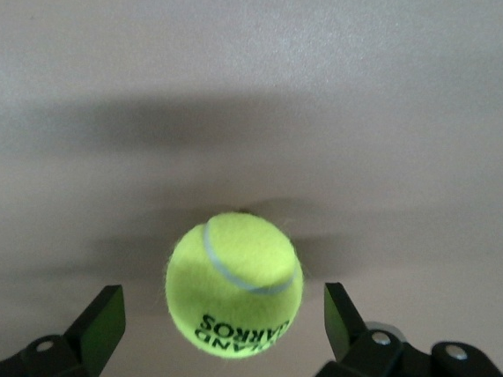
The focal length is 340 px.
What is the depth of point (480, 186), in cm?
19.4
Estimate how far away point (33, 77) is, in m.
0.179
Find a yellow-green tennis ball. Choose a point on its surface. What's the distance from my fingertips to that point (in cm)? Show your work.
Where the fingertips would meet: pixel (224, 291), depth ≈ 16.4 cm
Yellow-green tennis ball: pixel (233, 286), depth ≈ 14.1 cm
Forward = object depth - fingertip depth = 14.1 - 16.4 = -2.3 cm
Right of the fingertips ≈ 0.5 cm
Down from the fingertips ≈ -1.0 cm
Distance = √(forward² + right² + down²) = √((-2.3)² + 0.5² + (-1.0)²) = 2.6 cm
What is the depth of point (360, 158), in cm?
19.0
